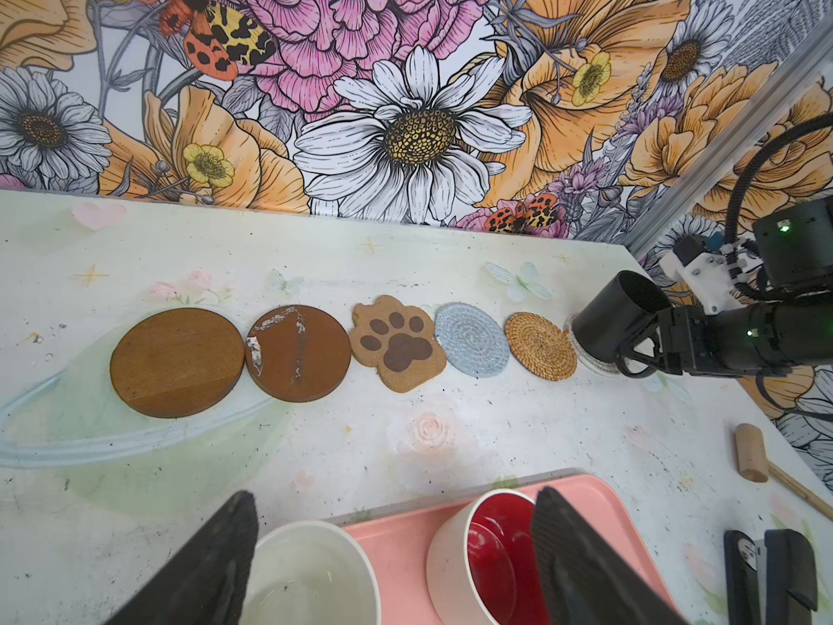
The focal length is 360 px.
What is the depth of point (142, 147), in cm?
45.0
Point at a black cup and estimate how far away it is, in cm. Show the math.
Location: (627, 302)
Edges: (586, 351), (651, 281)
Size in the image = sqrt((651 - 586)^2 + (351 - 281)^2) = 96 px
True size: about 12.6 cm
Distance from the camera = focal length * true size / size in the image = 360 * 12.6 / 96 = 47.2 cm
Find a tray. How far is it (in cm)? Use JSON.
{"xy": [394, 538], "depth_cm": 30.7}
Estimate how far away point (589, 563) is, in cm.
7.1
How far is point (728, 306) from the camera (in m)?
0.38
